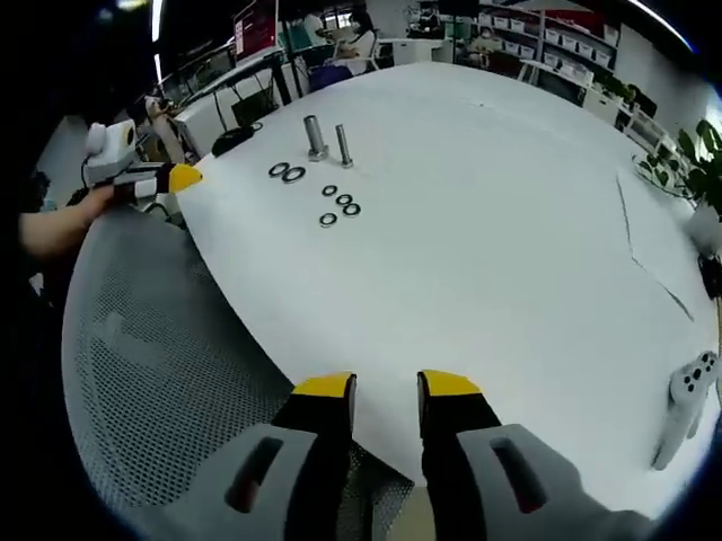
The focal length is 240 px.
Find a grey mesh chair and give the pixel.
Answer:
(169, 371)

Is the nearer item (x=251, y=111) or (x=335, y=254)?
(x=335, y=254)

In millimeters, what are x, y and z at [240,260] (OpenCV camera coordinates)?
(-148, -8, 228)

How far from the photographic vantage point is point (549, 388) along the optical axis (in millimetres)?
130

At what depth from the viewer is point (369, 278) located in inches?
7.87

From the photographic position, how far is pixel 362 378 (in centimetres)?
15.6

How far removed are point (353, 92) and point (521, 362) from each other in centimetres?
67.1

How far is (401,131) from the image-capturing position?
341mm

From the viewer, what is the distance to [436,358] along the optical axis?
158 millimetres

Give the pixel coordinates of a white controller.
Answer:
(688,393)

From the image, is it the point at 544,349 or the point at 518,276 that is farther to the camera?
the point at 518,276

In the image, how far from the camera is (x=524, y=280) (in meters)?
0.18

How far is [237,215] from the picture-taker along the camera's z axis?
0.890 feet

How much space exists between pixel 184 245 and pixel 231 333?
0.616ft

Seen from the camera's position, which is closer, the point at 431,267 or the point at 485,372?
the point at 485,372

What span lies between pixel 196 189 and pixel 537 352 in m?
0.56

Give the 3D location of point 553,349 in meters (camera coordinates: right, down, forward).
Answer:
(0.143, 0.066, 0.146)

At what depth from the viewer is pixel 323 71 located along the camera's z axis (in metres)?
1.55

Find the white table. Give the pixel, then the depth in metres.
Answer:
(508, 203), 0.234 metres

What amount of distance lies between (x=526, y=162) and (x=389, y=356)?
32.6 centimetres
